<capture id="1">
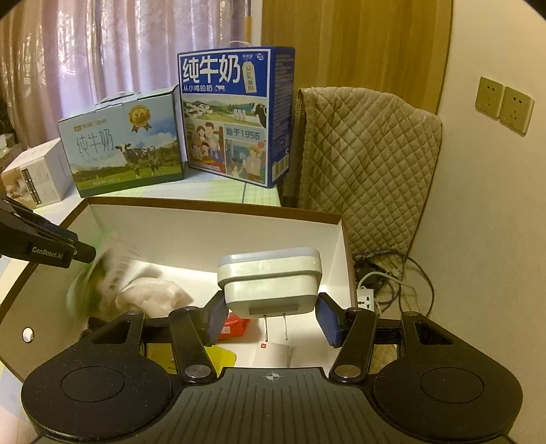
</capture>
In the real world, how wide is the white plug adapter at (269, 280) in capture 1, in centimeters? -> 4.7 cm.
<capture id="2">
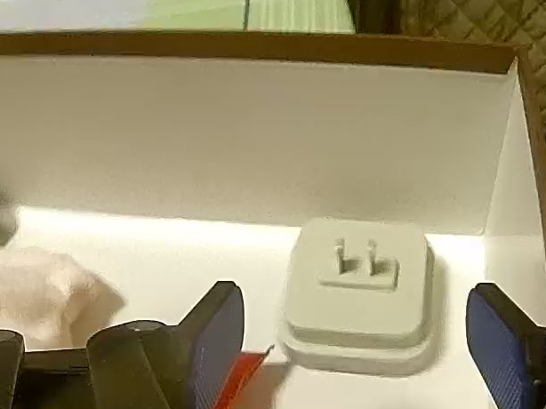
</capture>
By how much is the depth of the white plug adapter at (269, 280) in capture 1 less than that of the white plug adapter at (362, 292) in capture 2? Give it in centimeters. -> 15.4 cm.
